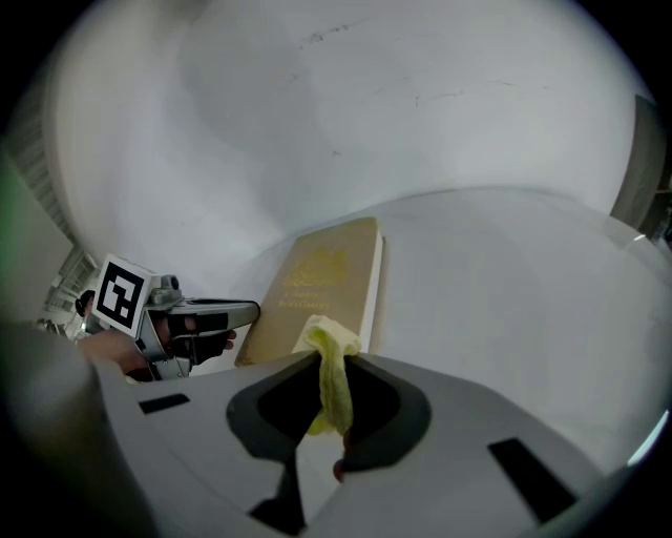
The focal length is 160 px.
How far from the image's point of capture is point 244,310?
17.7cm

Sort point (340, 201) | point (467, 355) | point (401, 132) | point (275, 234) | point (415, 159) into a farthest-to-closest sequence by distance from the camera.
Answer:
point (275, 234), point (340, 201), point (415, 159), point (401, 132), point (467, 355)

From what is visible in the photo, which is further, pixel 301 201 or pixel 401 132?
pixel 301 201

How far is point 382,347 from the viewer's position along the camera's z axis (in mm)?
148

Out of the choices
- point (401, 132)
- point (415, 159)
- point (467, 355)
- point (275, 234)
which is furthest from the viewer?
point (275, 234)

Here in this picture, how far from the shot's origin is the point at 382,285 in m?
0.189

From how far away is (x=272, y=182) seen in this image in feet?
0.947

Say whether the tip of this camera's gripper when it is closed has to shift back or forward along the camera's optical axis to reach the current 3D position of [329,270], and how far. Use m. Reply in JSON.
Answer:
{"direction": "forward", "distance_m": 0.074}

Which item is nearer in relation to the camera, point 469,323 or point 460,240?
point 469,323

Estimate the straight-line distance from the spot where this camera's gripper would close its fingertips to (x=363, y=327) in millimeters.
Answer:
35

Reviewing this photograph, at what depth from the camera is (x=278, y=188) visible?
298mm

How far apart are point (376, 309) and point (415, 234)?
0.126m

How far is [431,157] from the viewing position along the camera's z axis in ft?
0.711

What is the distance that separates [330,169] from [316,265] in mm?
191

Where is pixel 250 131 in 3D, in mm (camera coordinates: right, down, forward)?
(-153, -250, 211)

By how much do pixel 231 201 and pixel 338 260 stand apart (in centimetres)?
32.8

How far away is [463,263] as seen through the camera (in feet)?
0.508

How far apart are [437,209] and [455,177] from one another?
3.81 inches

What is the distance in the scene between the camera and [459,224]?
188 millimetres

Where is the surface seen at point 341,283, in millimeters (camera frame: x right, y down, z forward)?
(7, 13, 160)

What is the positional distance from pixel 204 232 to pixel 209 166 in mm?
226

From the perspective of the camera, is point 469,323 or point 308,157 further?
point 308,157

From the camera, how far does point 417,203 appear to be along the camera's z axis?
25.6cm

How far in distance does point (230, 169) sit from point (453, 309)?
0.443 meters

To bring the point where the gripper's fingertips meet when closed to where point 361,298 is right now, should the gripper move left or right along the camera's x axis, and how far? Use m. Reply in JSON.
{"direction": "right", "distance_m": 0.030}

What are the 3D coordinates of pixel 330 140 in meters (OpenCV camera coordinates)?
(-0.009, -0.220, 0.223)

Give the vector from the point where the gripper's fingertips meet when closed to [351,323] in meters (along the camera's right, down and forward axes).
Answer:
(0.020, -0.009, 0.022)
